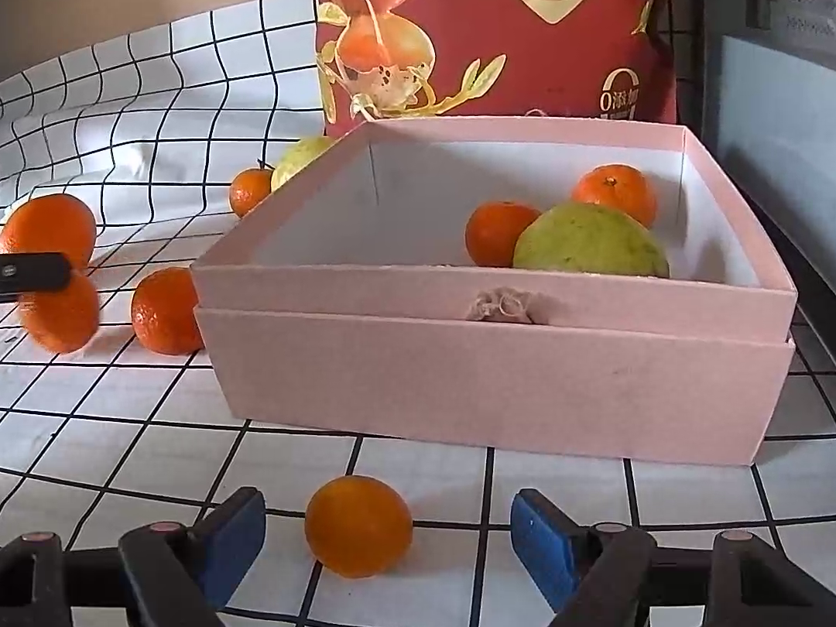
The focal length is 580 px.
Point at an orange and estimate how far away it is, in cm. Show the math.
Position in the image: (360, 526)
Opposite edges: (319, 488), (395, 563)
Size in pixels = sqrt((395 - 319)**2 + (563 - 488)**2) = 107 px
True size ~ 3.0 cm
Distance from the camera = focal length * true size / size in pixels = 580 * 3.0 / 107 = 16.3 cm
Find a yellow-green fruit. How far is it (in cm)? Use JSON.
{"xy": [570, 237], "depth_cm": 20.6}
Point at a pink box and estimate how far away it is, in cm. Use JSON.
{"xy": [334, 303], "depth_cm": 18.1}
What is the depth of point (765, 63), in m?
0.23
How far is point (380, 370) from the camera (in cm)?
19.1
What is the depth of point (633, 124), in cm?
28.7
